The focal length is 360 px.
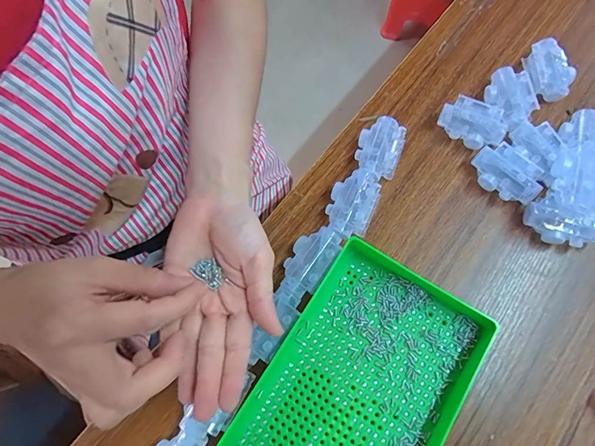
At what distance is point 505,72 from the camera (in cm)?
37.6

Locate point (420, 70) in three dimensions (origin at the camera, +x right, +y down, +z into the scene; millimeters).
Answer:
(149, -184, 418)

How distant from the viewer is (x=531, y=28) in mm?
422

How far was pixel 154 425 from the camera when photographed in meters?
0.329

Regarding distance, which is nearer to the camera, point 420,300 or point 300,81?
point 420,300

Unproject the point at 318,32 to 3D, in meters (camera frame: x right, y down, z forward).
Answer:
(0.096, -0.821, 1.540)

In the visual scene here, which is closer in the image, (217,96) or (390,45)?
(217,96)

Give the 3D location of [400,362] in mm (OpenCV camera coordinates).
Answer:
(92, 124, 309)

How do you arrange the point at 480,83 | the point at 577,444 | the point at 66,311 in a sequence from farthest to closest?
the point at 480,83, the point at 577,444, the point at 66,311

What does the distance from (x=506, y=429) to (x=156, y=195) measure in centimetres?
38.6

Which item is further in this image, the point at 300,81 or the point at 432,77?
the point at 300,81

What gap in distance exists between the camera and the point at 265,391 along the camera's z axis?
0.315 m

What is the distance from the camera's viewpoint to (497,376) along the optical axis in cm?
30.7

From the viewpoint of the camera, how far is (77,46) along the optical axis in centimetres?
19.3

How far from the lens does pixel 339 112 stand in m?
1.561

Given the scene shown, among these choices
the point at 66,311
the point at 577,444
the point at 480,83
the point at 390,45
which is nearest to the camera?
the point at 66,311

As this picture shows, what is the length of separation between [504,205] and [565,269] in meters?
0.085

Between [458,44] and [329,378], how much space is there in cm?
40.9

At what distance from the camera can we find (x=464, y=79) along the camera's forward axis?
403mm

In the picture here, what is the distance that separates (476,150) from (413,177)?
0.075m

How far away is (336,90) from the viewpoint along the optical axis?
1548 millimetres

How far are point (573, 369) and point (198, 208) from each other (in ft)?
1.168

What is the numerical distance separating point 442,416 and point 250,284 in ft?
0.645
